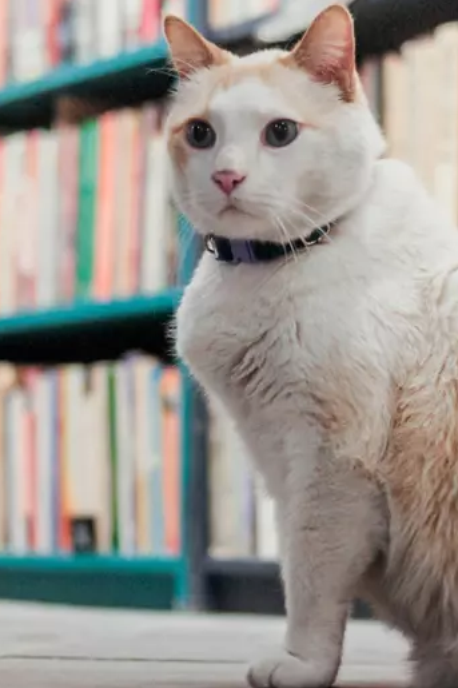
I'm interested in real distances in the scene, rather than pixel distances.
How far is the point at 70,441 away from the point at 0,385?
201mm

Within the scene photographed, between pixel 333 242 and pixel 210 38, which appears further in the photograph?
pixel 210 38

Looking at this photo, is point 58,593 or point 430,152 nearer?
point 430,152

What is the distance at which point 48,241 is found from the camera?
1.96 metres

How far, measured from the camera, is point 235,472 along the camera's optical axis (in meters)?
1.70

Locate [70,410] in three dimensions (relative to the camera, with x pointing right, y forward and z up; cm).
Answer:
(-25, 192, -10)

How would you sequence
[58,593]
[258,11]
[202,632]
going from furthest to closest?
[58,593]
[258,11]
[202,632]

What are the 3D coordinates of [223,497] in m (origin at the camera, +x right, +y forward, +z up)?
(-0.01, 1.71, -0.22)

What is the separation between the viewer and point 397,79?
154 centimetres

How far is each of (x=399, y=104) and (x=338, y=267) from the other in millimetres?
684

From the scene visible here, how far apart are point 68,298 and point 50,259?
79mm

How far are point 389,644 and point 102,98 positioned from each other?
1086mm

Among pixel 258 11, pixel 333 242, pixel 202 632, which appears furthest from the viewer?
pixel 258 11

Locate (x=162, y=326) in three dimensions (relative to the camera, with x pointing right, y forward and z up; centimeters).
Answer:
(-11, 194, 3)

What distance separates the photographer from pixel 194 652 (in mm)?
1195

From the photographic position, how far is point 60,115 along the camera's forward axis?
6.57ft

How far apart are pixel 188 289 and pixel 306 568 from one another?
0.26 metres

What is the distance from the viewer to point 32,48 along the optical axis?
6.64ft

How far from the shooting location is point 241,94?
0.94 meters

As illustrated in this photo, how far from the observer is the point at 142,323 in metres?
1.94

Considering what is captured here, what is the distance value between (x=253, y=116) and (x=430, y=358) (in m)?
0.23

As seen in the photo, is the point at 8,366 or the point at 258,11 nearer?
the point at 258,11

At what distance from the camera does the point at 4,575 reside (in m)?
2.11
